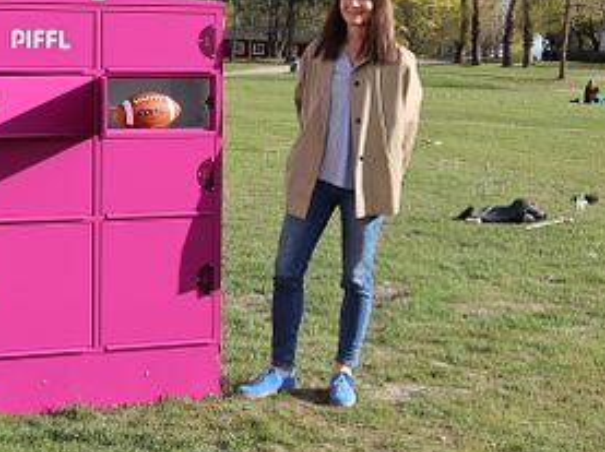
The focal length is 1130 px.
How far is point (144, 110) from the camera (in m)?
5.066
